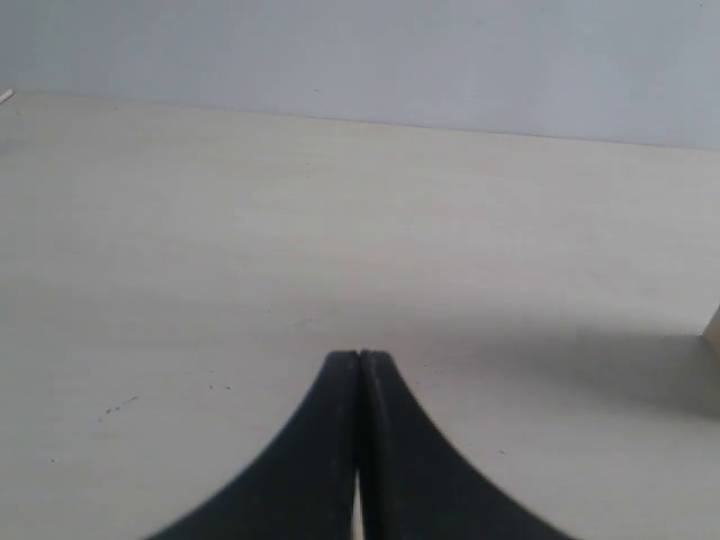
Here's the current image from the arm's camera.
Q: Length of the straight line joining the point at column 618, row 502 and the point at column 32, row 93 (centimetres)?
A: It's about 70.5 centimetres.
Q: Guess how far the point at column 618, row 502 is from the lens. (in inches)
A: Approximately 11.6 inches.
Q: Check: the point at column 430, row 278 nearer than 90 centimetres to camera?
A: yep
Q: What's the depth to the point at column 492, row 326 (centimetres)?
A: About 39.7 centimetres.
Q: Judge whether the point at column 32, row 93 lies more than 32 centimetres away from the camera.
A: yep
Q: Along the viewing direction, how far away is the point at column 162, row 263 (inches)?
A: Around 16.6 inches.
